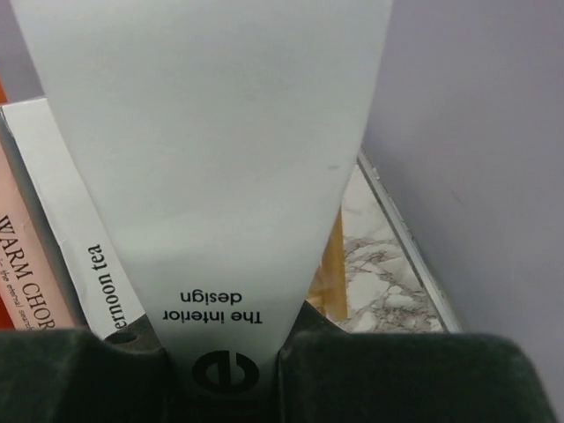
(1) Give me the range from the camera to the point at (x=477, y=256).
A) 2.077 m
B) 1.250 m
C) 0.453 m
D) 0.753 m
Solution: C
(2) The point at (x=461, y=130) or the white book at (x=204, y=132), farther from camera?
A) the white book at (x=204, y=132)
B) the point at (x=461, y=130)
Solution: B
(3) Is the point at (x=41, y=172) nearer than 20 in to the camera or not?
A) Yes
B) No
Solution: A
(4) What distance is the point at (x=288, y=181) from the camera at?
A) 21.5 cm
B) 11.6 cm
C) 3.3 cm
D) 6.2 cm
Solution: D
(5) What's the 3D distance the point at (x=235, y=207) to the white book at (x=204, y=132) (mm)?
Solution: 13 mm
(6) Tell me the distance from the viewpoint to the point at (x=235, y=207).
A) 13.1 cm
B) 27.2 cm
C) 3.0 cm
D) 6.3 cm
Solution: D
